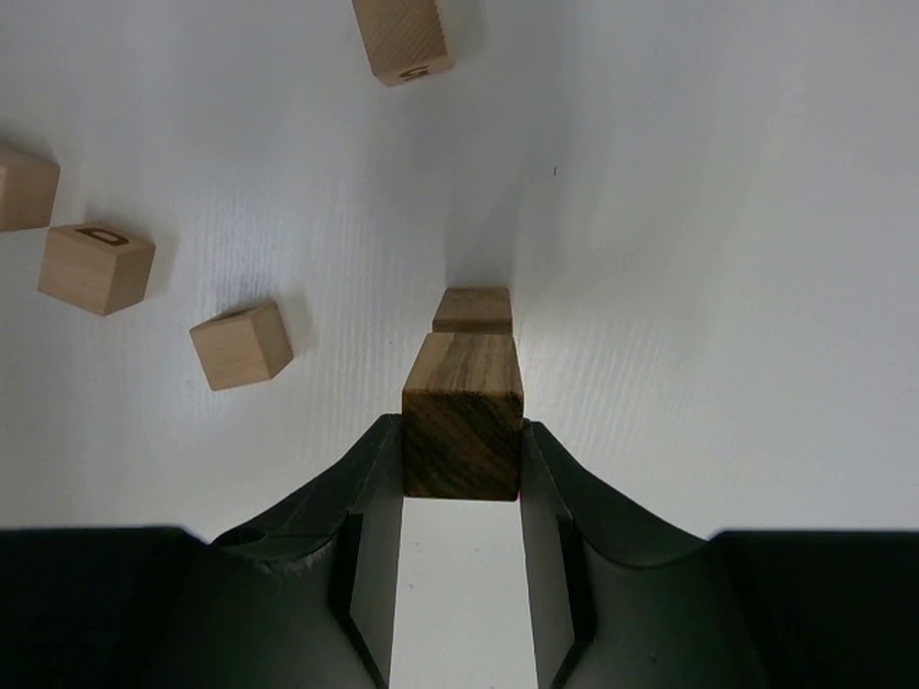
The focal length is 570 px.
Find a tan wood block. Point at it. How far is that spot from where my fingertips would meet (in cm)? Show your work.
Where the fingertips would meet: pixel (459, 433), depth: about 14.9 cm
Tan wood block: pixel (96, 266), depth: about 23.6 cm
Ahead = object depth - fingertip depth = 23.6 - 14.9 = 8.7 cm
Right of the fingertips: about -15.5 cm
Down from the fingertips: about -5.8 cm
Total distance = sqrt(ahead^2 + right^2 + down^2) = sqrt(8.7^2 + (-15.5)^2 + (-5.8)^2) = 18.7 cm
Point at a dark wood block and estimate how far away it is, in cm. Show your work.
Pixel: (464, 386)
Edges: (402, 413), (522, 418)
Apparent span = sqrt((522 - 402)^2 + (418 - 413)^2) = 120 px
Physical span: about 2.9 cm
Depth = focal length * physical span / apparent span = 570 * 2.9 / 120 = 13.8 cm
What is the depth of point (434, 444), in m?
0.139
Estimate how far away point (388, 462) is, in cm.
11.3
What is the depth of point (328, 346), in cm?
27.4
